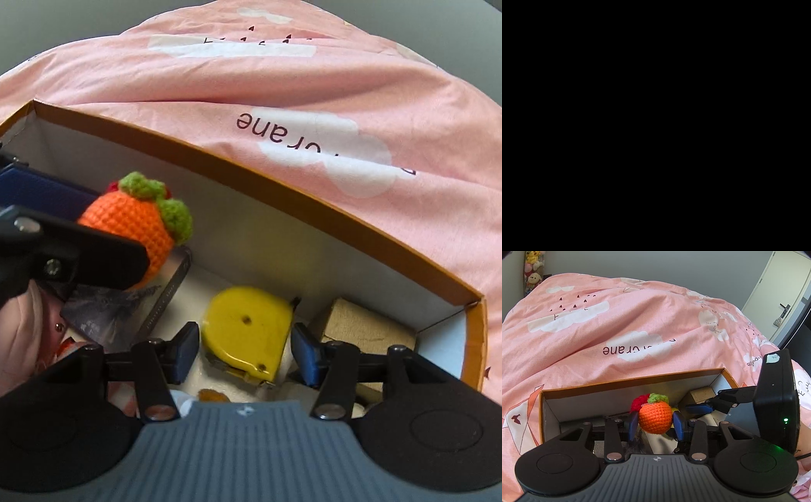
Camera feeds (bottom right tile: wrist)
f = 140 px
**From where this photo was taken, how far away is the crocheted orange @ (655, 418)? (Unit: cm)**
14cm, roughly.

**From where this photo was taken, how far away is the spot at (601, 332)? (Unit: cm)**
29cm, roughly.

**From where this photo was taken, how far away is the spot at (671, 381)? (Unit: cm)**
21cm, roughly.

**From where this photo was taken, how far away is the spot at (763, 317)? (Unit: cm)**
167cm, roughly.

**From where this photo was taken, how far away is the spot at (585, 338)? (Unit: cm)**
26cm, roughly.

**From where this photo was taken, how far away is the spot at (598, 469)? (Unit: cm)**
5cm, roughly.

